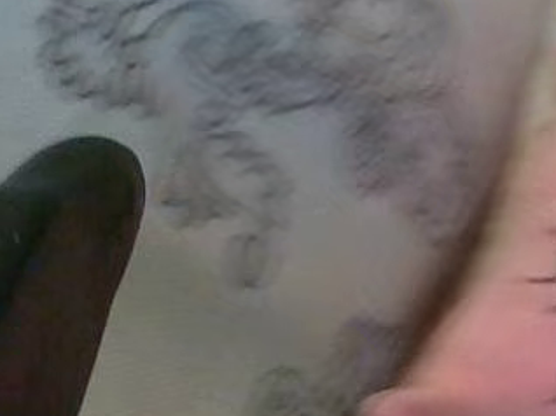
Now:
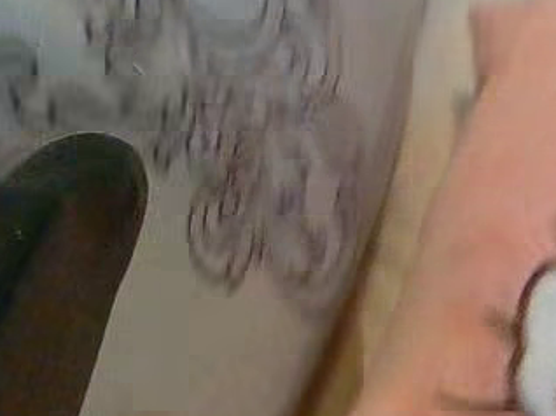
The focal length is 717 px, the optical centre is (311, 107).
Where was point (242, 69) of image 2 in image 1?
[377, 61]
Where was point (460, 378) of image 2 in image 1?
[525, 272]
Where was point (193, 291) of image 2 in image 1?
[341, 190]
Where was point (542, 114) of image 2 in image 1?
out of view
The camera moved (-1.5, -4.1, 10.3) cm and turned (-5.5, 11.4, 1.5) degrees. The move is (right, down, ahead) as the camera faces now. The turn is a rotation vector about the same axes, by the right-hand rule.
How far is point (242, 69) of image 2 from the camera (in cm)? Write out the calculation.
In image 1: (377, 61)
Lens distortion: small
Without the rotation = (377, 61) rotated by (5.5, -11.4, -1.5) degrees = (232, -9)
Parallax in y = -9 − 69 = -78 px
Pixels from centre = -9 − 107 = -116 px
Depth = (focal length × move down − pixels from centre × move ahead) / parallax = (717 × (-4.1) − (-116) × 10.3) / (-78) = (-2939.7 − (-1194.8)) / (-78) = -1744.9 / (-78) = 22.4 cm
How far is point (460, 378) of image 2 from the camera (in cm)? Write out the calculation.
In image 1: (525, 272)
Lens distortion: small
Without the rotation = (525, 272) rotated by (5.5, -11.4, -1.5) degrees = (377, 192)
Parallax in y = 192 − 378 = -186 px
Pixels from centre = 192 − 107 = 85 px
Depth = (focal length × move down − pixels from centre × move ahead) / parallax = (717 × (-4.1) − 85 × 10.3) / (-186) = (-2939.7 − 875.5) / (-186) = -3815.2 / (-186) = 20.5 cm
